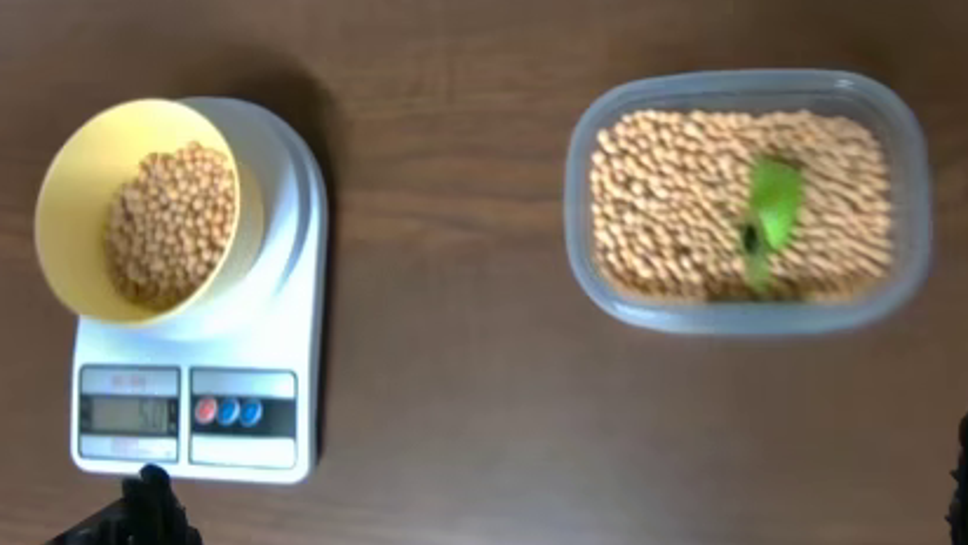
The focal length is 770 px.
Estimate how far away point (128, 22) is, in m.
0.515
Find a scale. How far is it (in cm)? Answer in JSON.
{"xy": [193, 388], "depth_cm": 43.7}
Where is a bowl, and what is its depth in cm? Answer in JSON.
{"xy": [743, 92], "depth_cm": 36.1}
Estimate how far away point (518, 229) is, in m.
0.440
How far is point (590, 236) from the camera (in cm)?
36.5
